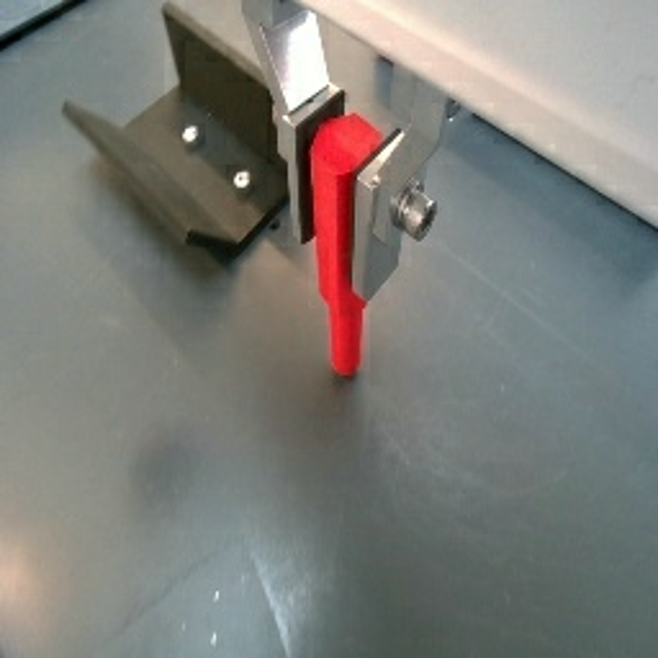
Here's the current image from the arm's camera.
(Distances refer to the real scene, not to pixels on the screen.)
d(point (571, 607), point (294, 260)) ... 18.3 cm
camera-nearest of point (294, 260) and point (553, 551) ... point (553, 551)
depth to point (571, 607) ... 16.5 cm
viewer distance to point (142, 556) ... 17.5 cm
